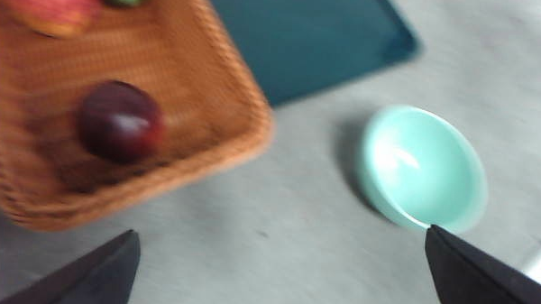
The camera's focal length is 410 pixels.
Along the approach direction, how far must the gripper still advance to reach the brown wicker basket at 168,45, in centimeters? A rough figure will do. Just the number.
30
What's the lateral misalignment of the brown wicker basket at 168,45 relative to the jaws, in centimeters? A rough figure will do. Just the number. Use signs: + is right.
-11
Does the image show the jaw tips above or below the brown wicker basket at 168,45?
below
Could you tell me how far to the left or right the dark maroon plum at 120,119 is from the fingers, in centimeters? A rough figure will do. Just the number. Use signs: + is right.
-12
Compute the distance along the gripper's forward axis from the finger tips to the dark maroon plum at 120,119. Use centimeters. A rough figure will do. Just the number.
17
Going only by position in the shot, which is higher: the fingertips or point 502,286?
the fingertips
